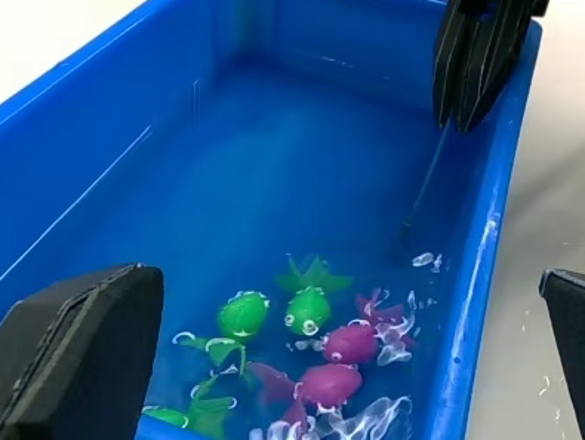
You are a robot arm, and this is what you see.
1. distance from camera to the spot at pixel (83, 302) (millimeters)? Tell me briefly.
The distance from the camera to the spot at pixel (83, 302) is 75 mm.
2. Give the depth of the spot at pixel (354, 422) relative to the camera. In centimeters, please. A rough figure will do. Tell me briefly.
The spot at pixel (354, 422) sits 20 cm from the camera.
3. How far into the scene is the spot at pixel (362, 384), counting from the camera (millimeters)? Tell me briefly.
From the lens, the spot at pixel (362, 384) is about 212 mm away.
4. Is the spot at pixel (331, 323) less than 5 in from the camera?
no
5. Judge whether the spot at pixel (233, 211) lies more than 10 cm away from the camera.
yes
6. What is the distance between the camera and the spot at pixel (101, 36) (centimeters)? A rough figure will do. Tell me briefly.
From the lens, the spot at pixel (101, 36) is about 26 cm away.
